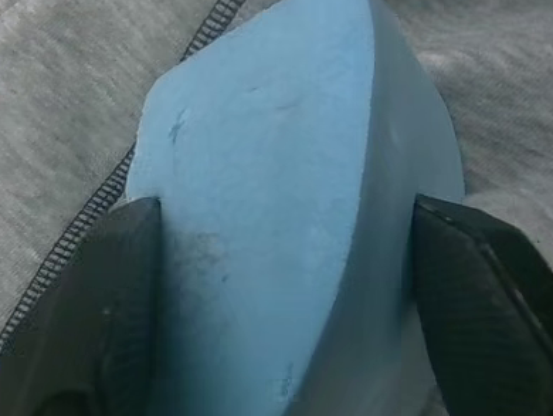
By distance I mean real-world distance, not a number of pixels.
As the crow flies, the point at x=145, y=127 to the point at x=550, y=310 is 3.2 in.
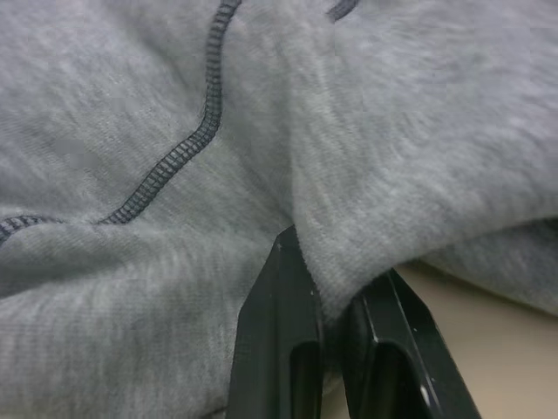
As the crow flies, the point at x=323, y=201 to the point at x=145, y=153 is 2.1 in.
